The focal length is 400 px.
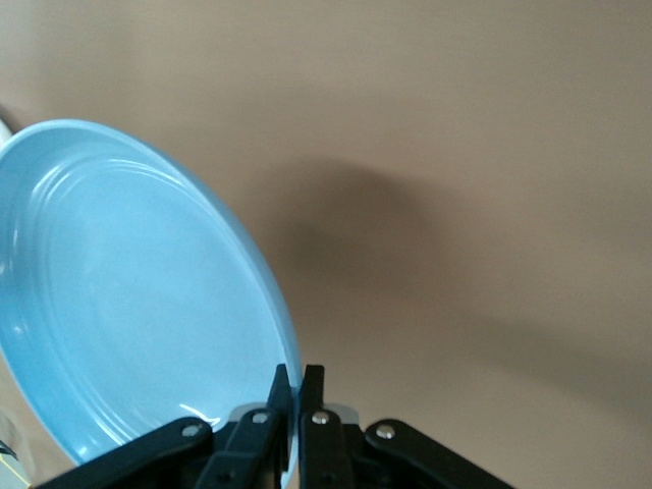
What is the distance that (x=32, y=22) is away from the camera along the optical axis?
35.6 cm

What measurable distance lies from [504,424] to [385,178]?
17.6cm

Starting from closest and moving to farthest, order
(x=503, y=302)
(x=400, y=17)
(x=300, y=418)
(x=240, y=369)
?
1. (x=300, y=418)
2. (x=240, y=369)
3. (x=400, y=17)
4. (x=503, y=302)

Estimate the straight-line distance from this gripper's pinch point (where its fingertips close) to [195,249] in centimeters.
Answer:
7.5

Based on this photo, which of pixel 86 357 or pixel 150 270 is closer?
pixel 150 270

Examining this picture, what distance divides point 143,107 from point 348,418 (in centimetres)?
29.7

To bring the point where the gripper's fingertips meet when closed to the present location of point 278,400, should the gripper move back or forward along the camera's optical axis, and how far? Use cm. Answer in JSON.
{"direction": "back", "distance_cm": 3.4}

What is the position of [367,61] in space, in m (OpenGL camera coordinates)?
(0.022, 0.105, -0.223)

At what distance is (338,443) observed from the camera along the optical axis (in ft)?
0.341

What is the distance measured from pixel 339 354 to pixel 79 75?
331 millimetres

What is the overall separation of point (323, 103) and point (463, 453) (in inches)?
10.09

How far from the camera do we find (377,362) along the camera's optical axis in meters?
0.287

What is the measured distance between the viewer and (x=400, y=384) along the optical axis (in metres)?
0.283

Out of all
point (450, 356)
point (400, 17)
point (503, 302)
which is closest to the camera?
point (400, 17)

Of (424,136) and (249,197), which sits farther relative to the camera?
(249,197)

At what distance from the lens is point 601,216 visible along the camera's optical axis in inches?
7.55

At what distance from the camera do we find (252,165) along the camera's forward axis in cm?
28.6

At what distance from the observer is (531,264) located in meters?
0.214

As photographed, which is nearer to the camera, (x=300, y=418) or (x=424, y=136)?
(x=300, y=418)

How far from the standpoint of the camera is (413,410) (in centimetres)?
28.6

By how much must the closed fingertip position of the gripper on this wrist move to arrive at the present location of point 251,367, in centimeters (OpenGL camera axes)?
(-2.4, 0.6, -1.1)

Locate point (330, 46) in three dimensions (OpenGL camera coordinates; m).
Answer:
(0.001, 0.118, -0.231)

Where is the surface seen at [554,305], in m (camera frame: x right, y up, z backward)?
(0.124, -0.032, -0.215)

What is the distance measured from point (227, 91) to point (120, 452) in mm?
239

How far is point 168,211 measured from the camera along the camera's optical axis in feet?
0.552

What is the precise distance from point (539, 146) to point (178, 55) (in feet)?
0.821

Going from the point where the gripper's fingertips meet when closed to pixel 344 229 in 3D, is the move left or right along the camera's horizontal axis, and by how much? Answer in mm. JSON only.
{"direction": "right", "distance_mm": 22}
